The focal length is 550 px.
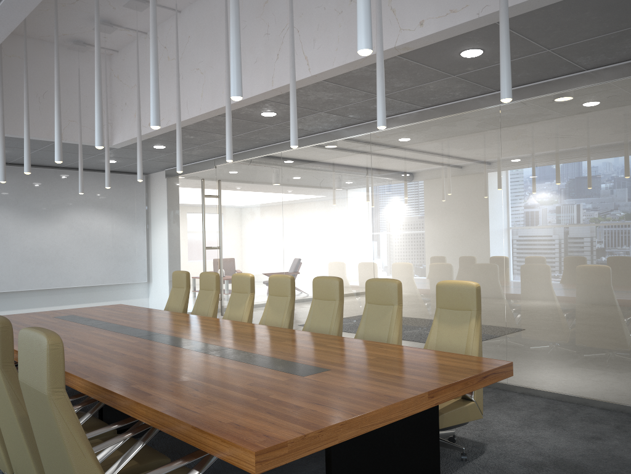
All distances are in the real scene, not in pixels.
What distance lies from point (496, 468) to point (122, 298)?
1011cm

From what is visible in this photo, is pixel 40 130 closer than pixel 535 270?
No

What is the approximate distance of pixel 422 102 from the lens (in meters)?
6.82

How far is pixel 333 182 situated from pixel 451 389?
541 centimetres

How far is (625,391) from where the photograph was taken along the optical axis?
5.49m

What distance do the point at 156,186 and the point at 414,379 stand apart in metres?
10.3

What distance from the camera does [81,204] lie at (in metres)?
11.7

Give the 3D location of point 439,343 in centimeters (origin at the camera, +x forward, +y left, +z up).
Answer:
(496, -112, -96)

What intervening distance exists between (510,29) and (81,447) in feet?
14.1

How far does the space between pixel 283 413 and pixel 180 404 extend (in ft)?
2.02

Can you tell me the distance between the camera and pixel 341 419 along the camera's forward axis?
272cm

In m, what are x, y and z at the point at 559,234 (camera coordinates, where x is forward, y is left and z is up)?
(5.94, -2.66, 0.03)

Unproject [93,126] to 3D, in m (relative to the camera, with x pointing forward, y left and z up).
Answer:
(8.93, 3.63, 1.80)

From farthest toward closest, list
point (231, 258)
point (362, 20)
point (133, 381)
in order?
point (231, 258), point (133, 381), point (362, 20)

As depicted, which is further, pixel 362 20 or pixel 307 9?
pixel 307 9

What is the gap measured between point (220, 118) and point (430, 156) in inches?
112

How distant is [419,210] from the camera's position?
7270 millimetres

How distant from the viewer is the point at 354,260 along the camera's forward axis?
8.14 metres

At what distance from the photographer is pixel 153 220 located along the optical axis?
41.8 feet

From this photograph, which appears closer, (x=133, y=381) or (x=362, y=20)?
(x=362, y=20)

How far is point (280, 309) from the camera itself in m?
6.55

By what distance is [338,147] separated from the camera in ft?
27.4

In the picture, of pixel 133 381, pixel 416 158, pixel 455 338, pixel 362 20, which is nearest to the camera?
pixel 362 20
